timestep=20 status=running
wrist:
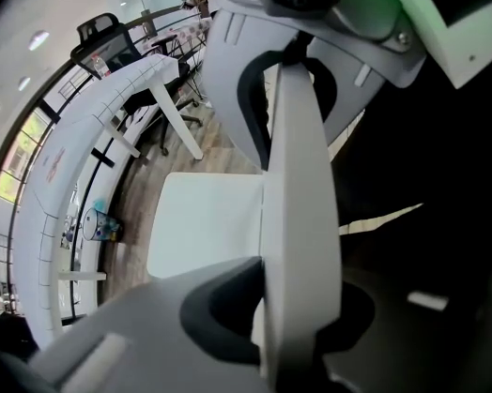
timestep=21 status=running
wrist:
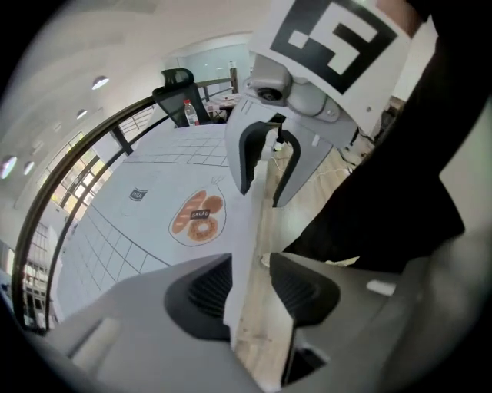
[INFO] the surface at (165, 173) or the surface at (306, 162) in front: the surface at (306, 162)
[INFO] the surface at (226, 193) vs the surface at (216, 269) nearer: the surface at (216, 269)
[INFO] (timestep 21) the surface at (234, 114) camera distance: 11.4 centimeters
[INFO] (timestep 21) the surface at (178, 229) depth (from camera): 23.2 centimeters
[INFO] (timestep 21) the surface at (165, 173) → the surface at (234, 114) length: 36.3 centimeters
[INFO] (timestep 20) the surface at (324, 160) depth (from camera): 5.0 centimeters
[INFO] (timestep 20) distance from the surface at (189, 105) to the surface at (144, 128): 52.1 centimeters
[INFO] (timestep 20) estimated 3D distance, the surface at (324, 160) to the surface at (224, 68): 8.0 centimeters
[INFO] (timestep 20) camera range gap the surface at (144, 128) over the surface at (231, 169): 17.3 centimeters
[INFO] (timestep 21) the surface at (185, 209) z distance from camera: 26.2 centimeters
